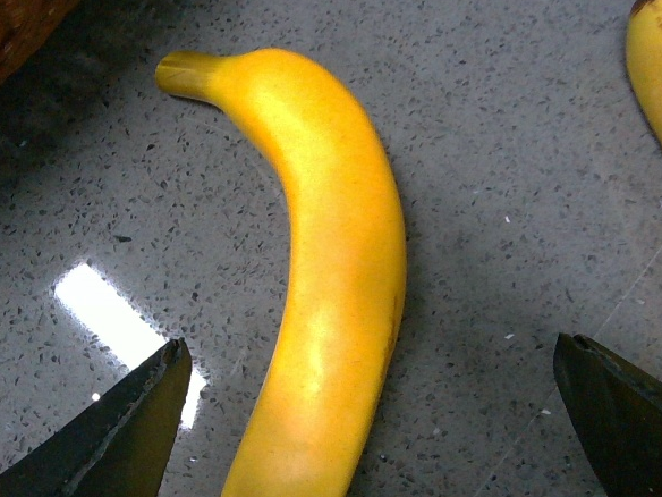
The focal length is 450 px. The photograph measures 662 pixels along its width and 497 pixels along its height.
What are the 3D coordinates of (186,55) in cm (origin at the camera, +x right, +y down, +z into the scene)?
(-5.6, -7.5, 17.2)

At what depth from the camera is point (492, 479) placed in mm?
158

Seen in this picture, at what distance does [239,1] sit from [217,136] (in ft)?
0.211

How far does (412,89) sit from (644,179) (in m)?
0.101

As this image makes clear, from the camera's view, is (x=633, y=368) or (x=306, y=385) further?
(x=306, y=385)

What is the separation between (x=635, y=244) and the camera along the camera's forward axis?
0.178 m

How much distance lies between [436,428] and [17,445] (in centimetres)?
14.5

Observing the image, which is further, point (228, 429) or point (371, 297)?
point (228, 429)

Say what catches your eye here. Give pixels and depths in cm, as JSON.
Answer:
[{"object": "banana", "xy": [334, 253], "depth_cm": 13.2}]

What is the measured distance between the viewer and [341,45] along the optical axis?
0.626 ft

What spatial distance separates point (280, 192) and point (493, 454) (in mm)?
123

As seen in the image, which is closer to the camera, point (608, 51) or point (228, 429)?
point (228, 429)

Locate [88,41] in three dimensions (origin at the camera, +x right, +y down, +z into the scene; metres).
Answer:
(-0.101, -0.086, 0.184)

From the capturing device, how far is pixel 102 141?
0.572ft

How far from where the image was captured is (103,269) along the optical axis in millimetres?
163

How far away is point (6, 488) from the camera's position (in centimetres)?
5.9

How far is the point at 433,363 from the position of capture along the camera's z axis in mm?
165

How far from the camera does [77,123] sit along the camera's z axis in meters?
0.175
